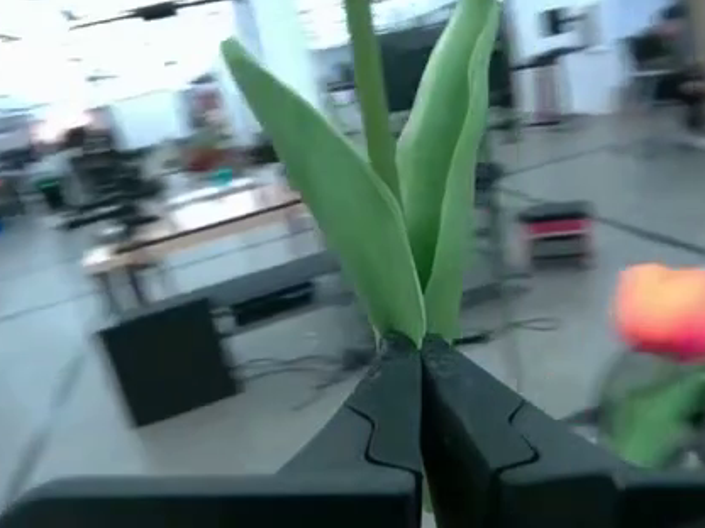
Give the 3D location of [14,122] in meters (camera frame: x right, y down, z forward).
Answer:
(-3.074, -1.287, 4.960)

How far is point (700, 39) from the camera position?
4.91 m

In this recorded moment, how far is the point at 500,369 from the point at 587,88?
457.1cm

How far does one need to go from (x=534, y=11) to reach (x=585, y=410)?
4.92 metres

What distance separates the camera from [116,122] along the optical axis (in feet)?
15.47

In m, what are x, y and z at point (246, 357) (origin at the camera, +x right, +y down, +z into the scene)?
(-0.588, 0.522, 3.062)

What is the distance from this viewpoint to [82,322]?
4.06 metres

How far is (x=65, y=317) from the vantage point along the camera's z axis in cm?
419.9

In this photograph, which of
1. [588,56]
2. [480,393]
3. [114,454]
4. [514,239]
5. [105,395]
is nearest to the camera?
[480,393]

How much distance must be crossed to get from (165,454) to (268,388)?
557 mm

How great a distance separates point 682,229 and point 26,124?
5383mm

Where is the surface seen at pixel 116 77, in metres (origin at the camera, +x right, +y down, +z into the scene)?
(-1.986, -1.574, 4.585)

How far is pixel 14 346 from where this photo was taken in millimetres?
3865

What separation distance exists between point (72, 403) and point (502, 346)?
2.29 m

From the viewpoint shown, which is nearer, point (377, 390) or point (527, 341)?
point (377, 390)

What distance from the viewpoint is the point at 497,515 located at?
2.32 inches

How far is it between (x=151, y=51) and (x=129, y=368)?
3.02 m

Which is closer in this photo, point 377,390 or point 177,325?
point 377,390

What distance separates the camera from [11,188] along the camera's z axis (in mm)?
5298

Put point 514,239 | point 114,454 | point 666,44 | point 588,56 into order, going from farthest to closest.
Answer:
point 588,56 > point 666,44 > point 514,239 > point 114,454

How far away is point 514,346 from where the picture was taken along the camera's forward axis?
259.6 centimetres

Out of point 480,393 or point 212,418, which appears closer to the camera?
point 480,393

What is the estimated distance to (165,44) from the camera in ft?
14.61
